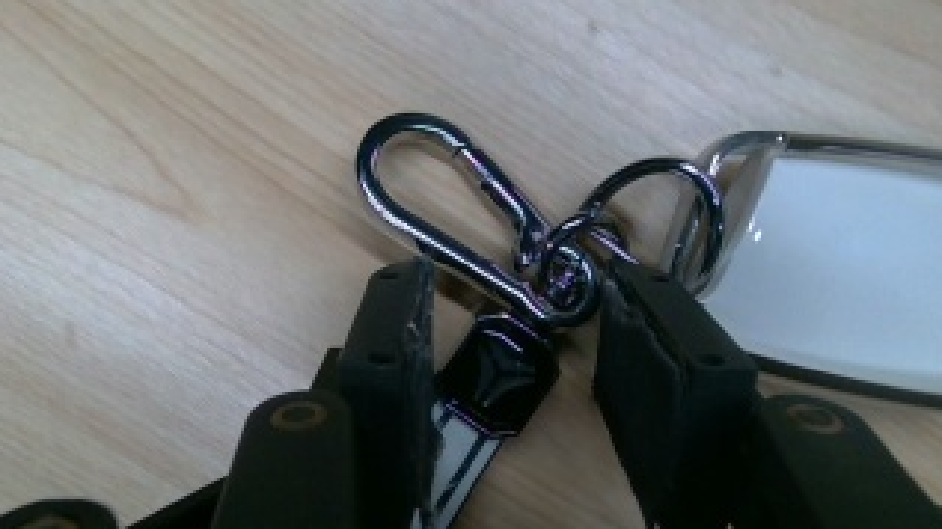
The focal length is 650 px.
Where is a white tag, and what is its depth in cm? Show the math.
Position in the image: (901, 283)
Edges: (854, 390), (898, 144)
Span in the image = √((898 - 854)² + (390 - 144)²) = 250 px
True span ≈ 4.4 cm
Distance from the camera = focal length × true span / span in the image = 650 × 4.4 / 250 = 11.4 cm
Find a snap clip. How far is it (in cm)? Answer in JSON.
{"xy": [438, 203], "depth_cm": 11.2}
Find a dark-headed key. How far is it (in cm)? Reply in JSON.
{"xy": [491, 381], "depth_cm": 10.6}
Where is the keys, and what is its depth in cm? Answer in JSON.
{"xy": [536, 283], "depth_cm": 9.8}
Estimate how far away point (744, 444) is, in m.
0.07
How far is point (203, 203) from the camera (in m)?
0.11
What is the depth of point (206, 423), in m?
0.11
